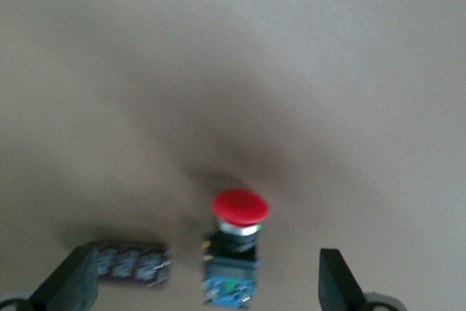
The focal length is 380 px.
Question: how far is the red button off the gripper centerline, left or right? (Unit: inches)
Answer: 0.4 inches right

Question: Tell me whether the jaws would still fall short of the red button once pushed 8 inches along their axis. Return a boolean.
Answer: false

